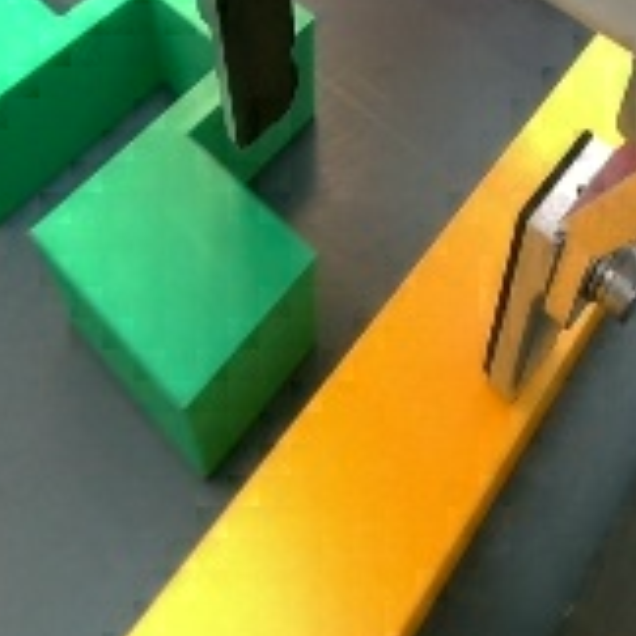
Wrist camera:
Q1. Determine whether the point at <25, 159> is located at a distance greater than 50 cm from the camera. Answer yes or no.
A1. no

Q2. Estimate depth: the point at <477, 280>. Report lengths in cm.
A2. Looks like 14.4 cm.

Q3. Tell me if the point at <229, 104> is nearer to the camera than 31 cm. Answer yes or no.
A3. yes

Q4. how far is the point at <477, 280> from the point at <292, 378> in real life
Report lengths in cm.
A4. The distance is about 5.8 cm.

Q5. Distance to the point at <174, 96> exceeds distance to the point at <508, 190> by how much? Report lengths in cm.
A5. Close to 7.1 cm.

Q6. Is the point at <622, 198> nearer the camera than the point at <292, 378>, or is it the reverse?
A6. The nearer one is the point at <622, 198>.

